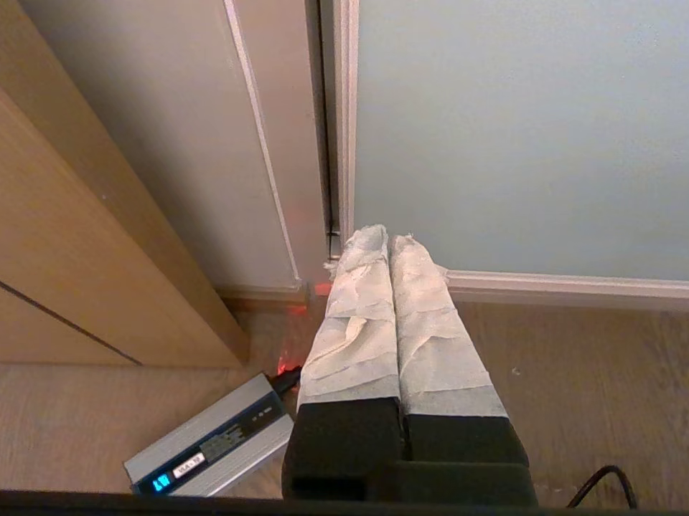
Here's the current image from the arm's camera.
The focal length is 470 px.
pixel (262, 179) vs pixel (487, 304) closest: Pixel (262, 179)
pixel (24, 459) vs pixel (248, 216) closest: Pixel (248, 216)
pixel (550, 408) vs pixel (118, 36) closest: Pixel (118, 36)
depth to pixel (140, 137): 16.3 inches
